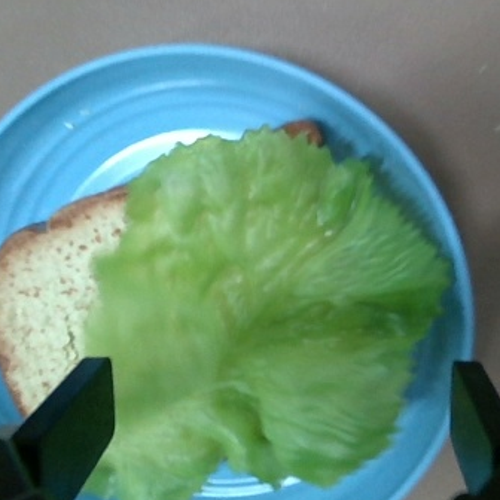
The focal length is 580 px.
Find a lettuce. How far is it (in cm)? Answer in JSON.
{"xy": [265, 298], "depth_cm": 18.3}
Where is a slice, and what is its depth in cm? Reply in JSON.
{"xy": [45, 284], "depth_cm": 21.0}
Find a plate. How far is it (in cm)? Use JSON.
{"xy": [3, 170], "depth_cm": 21.5}
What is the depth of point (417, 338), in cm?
18.7
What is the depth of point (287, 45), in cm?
22.0
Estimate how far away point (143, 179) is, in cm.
19.6
